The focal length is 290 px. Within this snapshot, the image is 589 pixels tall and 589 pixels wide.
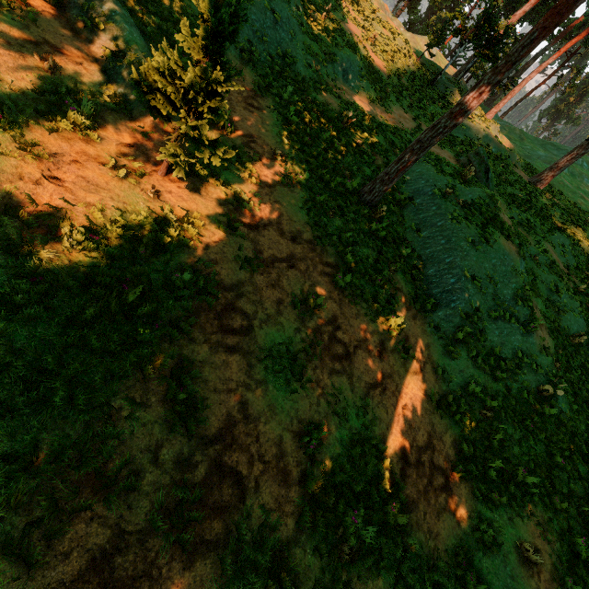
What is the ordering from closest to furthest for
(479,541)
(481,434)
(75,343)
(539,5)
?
1. (75,343)
2. (479,541)
3. (481,434)
4. (539,5)

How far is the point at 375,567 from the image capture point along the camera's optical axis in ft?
18.2

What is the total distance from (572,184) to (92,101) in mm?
45992

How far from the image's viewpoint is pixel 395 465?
279 inches

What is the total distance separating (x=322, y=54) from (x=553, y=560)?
70.0 feet

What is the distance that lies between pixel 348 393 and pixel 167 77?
7511 mm

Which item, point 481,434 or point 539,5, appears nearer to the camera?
point 481,434

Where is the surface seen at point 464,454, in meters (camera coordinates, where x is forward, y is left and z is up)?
(8.48, -4.89, -4.60)

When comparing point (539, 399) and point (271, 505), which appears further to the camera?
point (539, 399)

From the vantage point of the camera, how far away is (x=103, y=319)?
462cm

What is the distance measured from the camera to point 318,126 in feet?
40.8

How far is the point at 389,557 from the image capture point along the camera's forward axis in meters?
5.76

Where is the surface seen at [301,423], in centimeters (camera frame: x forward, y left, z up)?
(607, -14, -266)

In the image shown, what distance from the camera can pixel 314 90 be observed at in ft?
45.2

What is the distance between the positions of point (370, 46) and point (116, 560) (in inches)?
1167

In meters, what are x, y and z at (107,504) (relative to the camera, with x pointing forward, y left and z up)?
(3.66, 2.33, -2.61)

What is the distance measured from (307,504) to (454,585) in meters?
4.17

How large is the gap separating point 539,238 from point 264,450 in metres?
20.1

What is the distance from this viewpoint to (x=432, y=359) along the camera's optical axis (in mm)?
10008

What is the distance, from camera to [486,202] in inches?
548

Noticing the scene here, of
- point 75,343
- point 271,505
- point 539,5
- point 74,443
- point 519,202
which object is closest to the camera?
point 74,443

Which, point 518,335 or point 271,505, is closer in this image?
point 271,505

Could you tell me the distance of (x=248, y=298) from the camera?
6734mm
